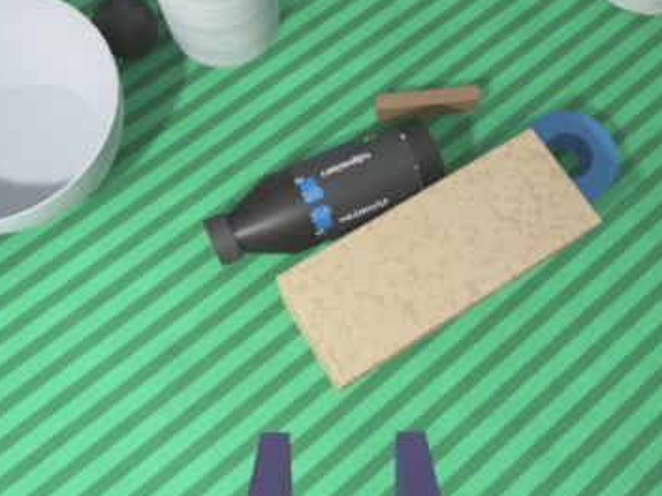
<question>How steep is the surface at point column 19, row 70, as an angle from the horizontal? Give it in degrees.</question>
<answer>approx. 56°</answer>
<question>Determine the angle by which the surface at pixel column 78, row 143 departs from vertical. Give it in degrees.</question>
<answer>approx. 90°</answer>
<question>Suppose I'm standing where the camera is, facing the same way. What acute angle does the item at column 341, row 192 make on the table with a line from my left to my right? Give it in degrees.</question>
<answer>approx. 25°</answer>
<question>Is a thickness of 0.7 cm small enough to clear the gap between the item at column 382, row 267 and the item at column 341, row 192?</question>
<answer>no</answer>
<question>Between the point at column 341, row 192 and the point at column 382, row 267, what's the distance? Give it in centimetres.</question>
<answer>approx. 5.8 cm</answer>
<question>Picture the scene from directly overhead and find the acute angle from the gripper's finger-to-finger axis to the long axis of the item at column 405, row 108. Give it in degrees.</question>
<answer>approx. 7°</answer>
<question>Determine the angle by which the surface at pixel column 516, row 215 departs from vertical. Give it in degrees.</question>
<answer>approx. 90°</answer>
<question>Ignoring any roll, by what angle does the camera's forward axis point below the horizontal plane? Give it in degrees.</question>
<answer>approx. 74°</answer>
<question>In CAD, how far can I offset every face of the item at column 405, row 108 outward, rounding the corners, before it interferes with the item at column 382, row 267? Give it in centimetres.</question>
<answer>approx. 4.9 cm</answer>
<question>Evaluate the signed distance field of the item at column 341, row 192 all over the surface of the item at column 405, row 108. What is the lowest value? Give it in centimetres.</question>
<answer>approx. 1.4 cm</answer>
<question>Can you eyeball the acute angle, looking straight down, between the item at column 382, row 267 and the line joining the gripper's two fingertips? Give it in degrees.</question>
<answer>approx. 31°</answer>
